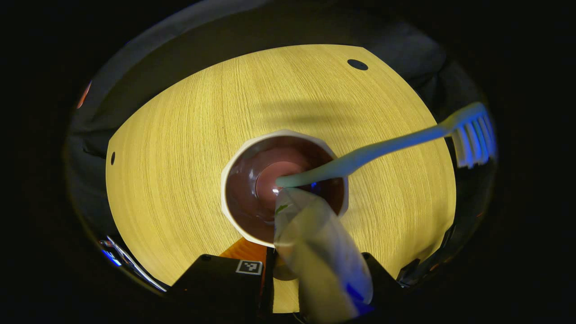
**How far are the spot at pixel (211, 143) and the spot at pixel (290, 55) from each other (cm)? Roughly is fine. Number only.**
32

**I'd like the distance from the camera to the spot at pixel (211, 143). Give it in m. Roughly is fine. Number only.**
0.25

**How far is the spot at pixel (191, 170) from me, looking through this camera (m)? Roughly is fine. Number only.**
0.24

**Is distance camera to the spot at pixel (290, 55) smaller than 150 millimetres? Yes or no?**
no

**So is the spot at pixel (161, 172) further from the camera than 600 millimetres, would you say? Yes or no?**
no

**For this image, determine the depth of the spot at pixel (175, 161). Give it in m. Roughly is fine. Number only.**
0.24

